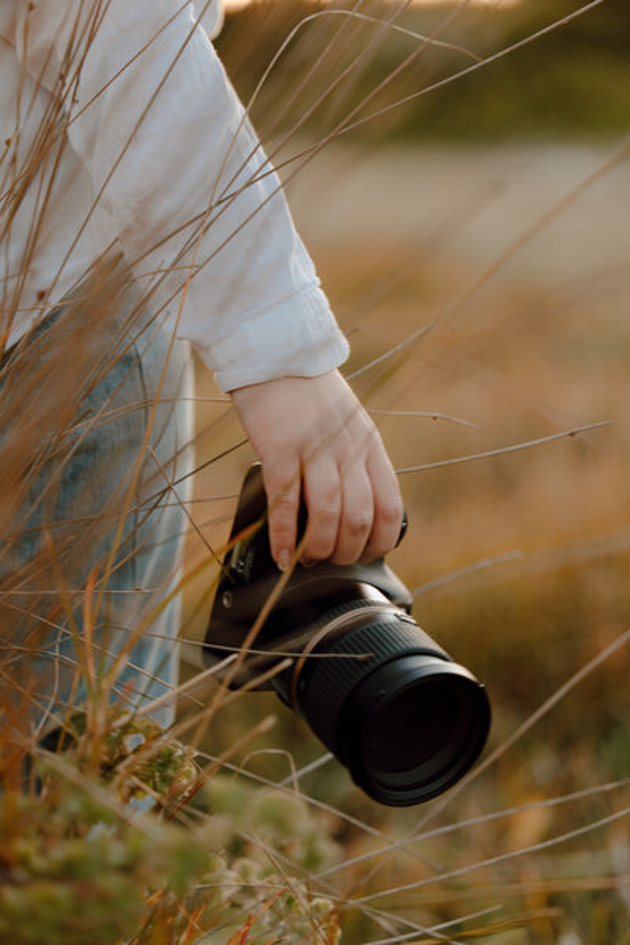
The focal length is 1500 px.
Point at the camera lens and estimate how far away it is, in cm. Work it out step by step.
Pixel: (392, 704)
Edges: (325, 615), (452, 783)
Size in pixels = √((452 - 325)² + (783 - 615)²) = 211 px
Real size ≈ 11.8 cm
Depth = focal length × real size / size in pixels = 1500 × 11.8 / 211 = 83.9 cm
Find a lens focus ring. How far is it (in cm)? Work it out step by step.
Pixel: (353, 671)
Edges: (304, 715), (407, 616)
Size in pixels = √((407 - 304)² + (715 - 616)²) = 143 px
Real size ≈ 7.8 cm
Depth = focal length × real size / size in pixels = 1500 × 7.8 / 143 = 81.8 cm
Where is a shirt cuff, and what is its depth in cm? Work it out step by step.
Pixel: (279, 344)
Edges: (208, 366), (336, 325)
Size in pixels = √((336 - 208)² + (366 - 325)²) = 134 px
Real size ≈ 7.2 cm
Depth = focal length × real size / size in pixels = 1500 × 7.2 / 134 = 80.6 cm
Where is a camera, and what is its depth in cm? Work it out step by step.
Pixel: (348, 663)
Edges: (229, 547), (462, 774)
Size in pixels = √((462 - 229)² + (774 - 547)²) = 325 px
Real size ≈ 18.4 cm
Depth = focal length × real size / size in pixels = 1500 × 18.4 / 325 = 84.9 cm
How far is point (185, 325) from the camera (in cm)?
81.9
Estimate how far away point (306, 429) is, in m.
0.801
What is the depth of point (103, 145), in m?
0.800
